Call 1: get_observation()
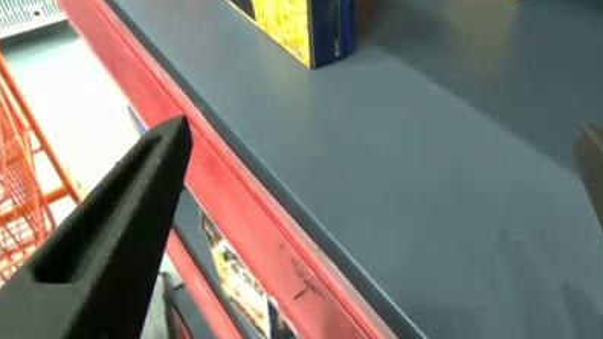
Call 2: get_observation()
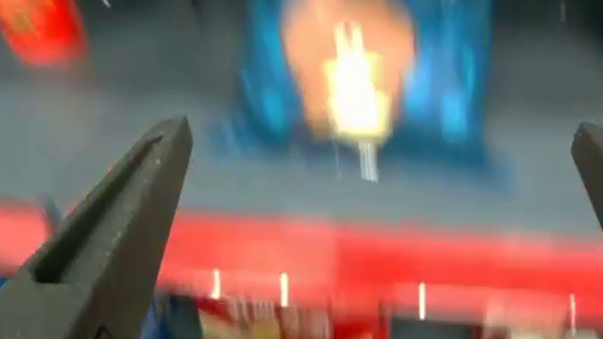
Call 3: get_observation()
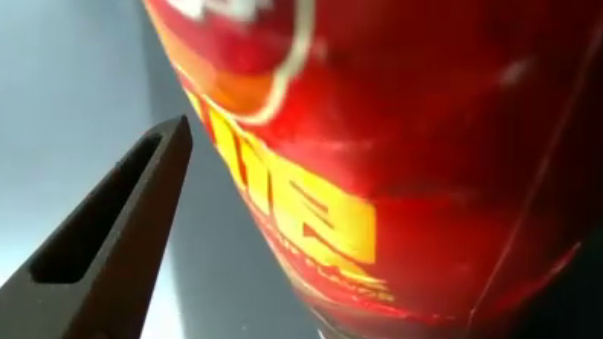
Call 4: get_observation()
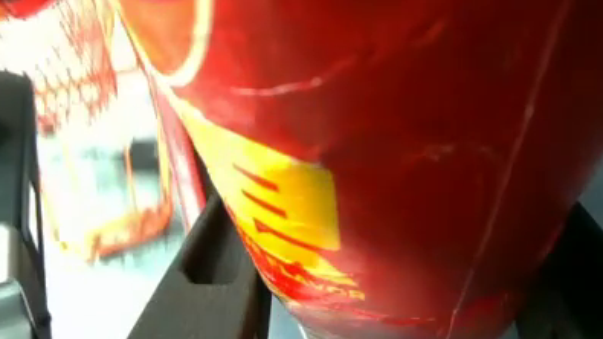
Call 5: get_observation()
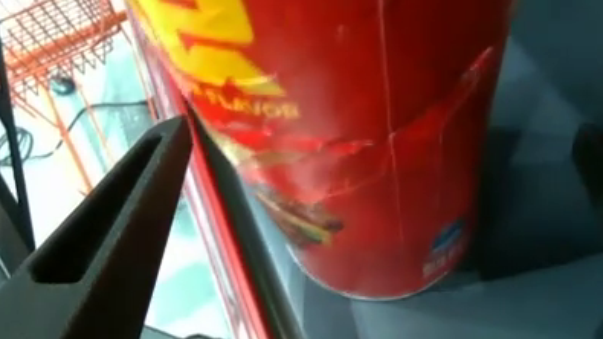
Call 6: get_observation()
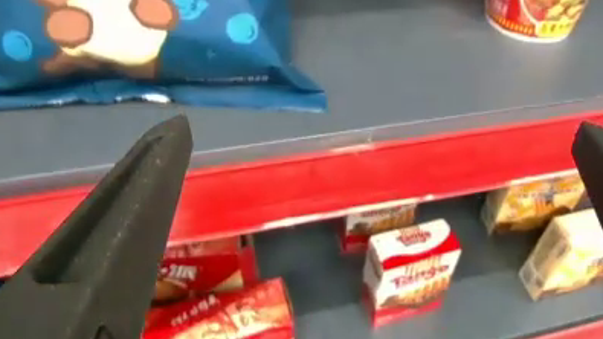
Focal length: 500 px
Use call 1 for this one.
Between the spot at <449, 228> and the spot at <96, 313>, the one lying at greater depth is the spot at <449, 228>.
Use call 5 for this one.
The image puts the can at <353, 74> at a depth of 6.7 cm.
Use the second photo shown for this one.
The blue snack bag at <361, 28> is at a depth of 29.4 cm.
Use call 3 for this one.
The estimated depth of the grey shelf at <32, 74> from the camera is 28.9 cm.
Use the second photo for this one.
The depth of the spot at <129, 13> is 52.8 cm.
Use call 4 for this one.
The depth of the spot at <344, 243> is 6.4 cm.
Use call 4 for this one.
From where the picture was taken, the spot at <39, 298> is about 44.1 cm away.
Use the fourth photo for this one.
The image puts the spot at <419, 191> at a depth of 5.5 cm.
